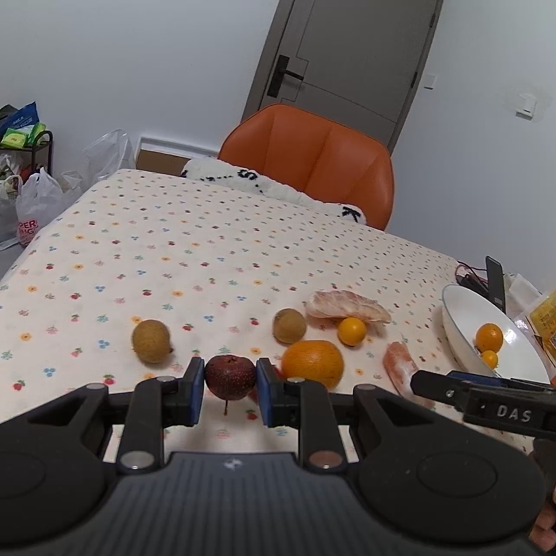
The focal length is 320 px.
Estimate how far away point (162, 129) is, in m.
1.52
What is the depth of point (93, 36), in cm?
114.6
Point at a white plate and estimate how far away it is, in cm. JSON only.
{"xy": [467, 311], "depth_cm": 35.9}
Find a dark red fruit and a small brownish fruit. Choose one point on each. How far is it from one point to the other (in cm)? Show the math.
Dark red fruit: at (229, 375), depth ≈ 14.3 cm
Small brownish fruit: at (149, 335), depth ≈ 19.2 cm
Offset in the image plane ≈ 5.1 cm
Depth offset = 19.2 - 14.3 = 4.9 cm
Total distance = √(offset in the image plane² + depth offset²) = √(5.1² + 4.9²) = 7.1 cm
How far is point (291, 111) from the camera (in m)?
0.81
